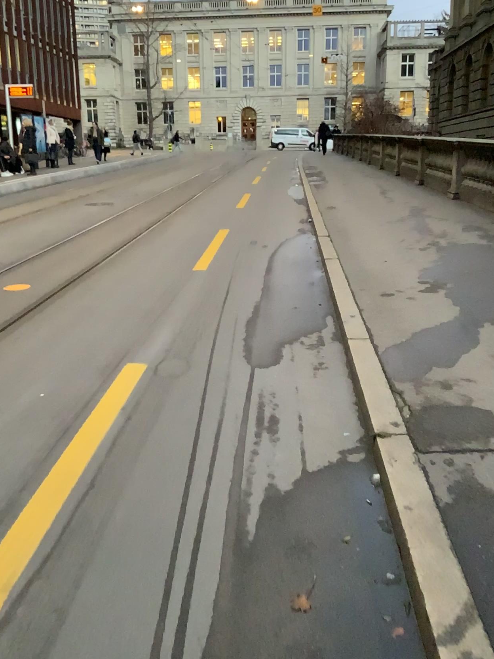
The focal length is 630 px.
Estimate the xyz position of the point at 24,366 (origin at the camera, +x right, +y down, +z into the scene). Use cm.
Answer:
(-148, 25, 420)

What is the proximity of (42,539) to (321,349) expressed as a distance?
246cm

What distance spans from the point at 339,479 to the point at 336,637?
90cm

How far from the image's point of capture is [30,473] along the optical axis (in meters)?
2.88

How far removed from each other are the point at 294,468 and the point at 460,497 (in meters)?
0.74

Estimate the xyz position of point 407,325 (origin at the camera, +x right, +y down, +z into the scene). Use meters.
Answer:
(1.14, -0.03, 4.51)

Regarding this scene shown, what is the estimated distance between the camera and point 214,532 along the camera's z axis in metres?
2.45

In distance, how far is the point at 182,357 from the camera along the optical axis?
4.32 metres

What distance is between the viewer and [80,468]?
115 inches

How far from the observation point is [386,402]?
3.36 metres

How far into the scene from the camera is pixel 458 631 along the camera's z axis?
72.6 inches

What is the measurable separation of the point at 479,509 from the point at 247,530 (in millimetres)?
871

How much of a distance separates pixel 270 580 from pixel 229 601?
0.17 m

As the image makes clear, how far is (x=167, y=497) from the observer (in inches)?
106

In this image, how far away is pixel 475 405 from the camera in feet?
10.7

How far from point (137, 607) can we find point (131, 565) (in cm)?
21

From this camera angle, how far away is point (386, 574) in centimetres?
219

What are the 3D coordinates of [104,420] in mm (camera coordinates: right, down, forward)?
(-761, 487, 3396)
